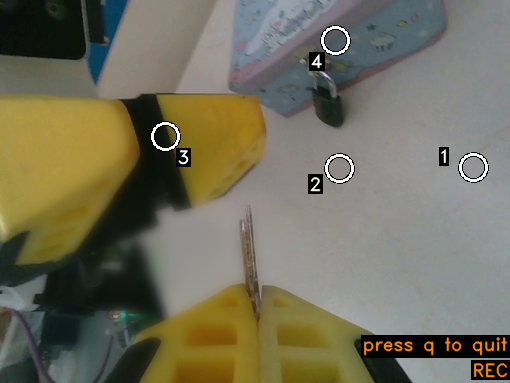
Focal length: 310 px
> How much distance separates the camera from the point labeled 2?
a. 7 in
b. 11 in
b.
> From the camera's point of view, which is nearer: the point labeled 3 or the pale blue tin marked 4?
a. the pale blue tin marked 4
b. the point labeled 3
b.
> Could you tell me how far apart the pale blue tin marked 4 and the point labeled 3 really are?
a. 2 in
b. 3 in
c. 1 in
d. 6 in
d.
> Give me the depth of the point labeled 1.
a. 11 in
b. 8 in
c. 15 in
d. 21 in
b.
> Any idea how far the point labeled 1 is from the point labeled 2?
4 in
